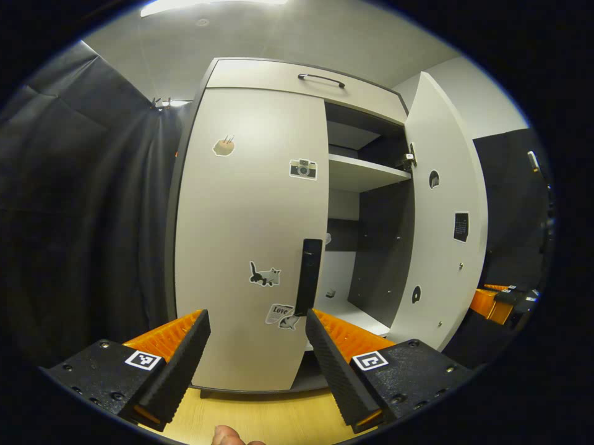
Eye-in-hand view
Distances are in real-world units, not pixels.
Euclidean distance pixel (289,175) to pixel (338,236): 36.9 centimetres
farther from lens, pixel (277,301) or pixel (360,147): pixel (360,147)
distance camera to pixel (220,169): 26.6 centimetres
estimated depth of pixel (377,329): 38.8 centimetres
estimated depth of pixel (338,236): 61.2 centimetres
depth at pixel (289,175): 29.7 centimetres
